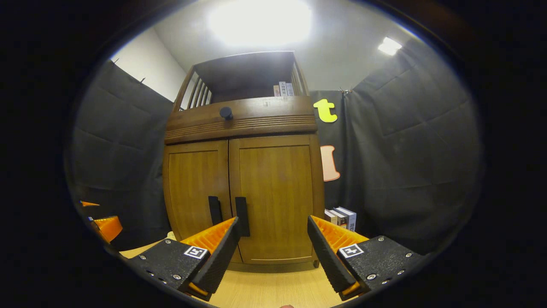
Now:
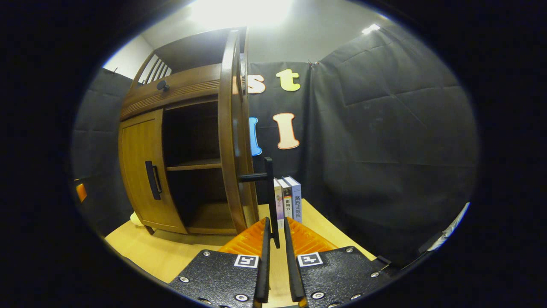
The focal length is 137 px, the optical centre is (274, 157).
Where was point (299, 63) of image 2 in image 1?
[332, 92]
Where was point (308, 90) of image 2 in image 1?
[344, 120]
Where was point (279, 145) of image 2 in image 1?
[322, 178]
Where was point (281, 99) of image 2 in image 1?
[321, 131]
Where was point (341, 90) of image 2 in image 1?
[378, 121]
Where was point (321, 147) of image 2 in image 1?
[361, 177]
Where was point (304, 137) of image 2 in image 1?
[343, 169]
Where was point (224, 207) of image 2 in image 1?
hidden
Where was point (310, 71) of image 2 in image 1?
[343, 100]
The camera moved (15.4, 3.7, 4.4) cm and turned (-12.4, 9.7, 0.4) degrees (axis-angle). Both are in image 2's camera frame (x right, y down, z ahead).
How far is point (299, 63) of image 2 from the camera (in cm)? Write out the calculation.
Same point in image 1: (332, 92)
Lens distortion: too large to triangulate
Estimated depth: about 103.1 cm
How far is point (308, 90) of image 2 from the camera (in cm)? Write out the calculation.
Same point in image 1: (344, 120)
Lens distortion: too large to triangulate
Estimated depth: about 102.5 cm
